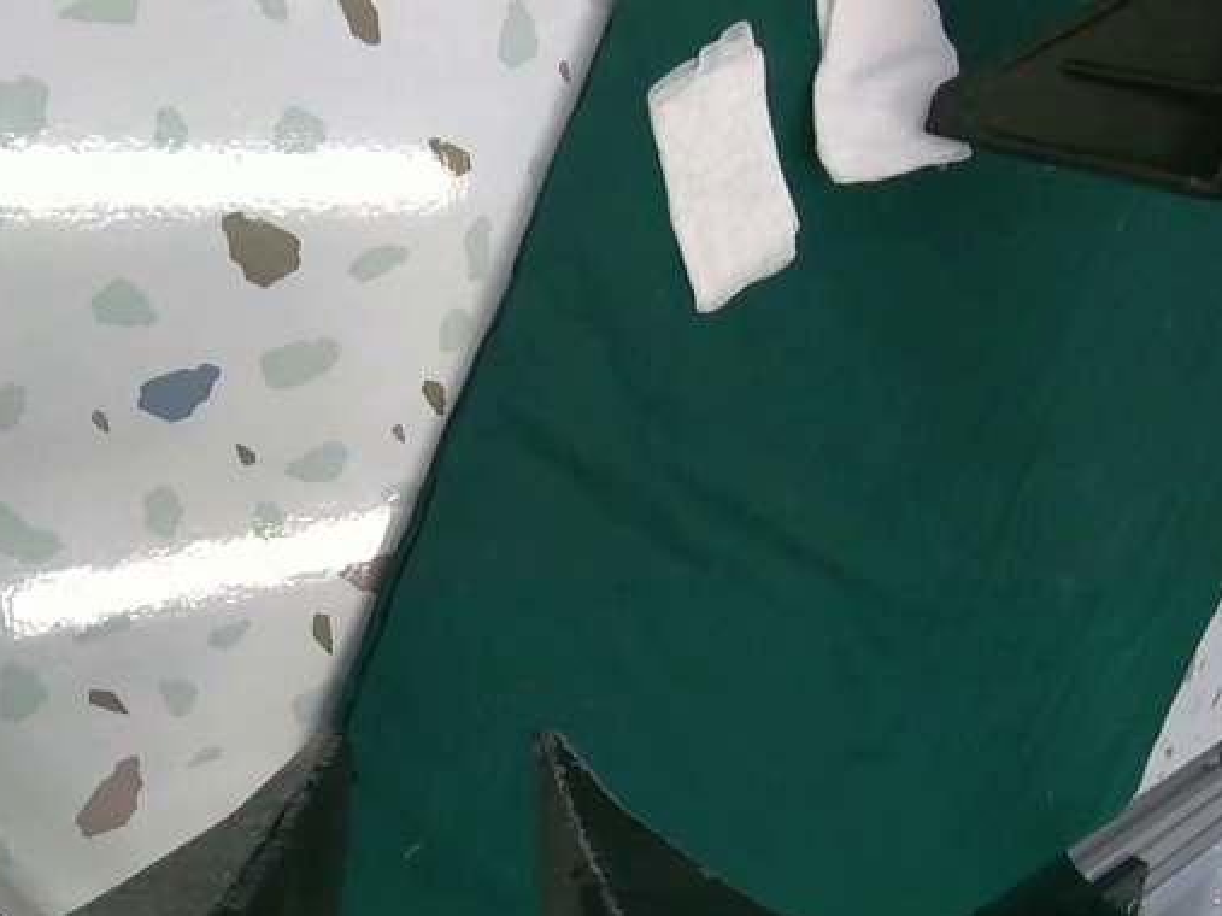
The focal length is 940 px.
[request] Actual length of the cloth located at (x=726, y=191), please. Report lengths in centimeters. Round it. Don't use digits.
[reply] seven centimetres
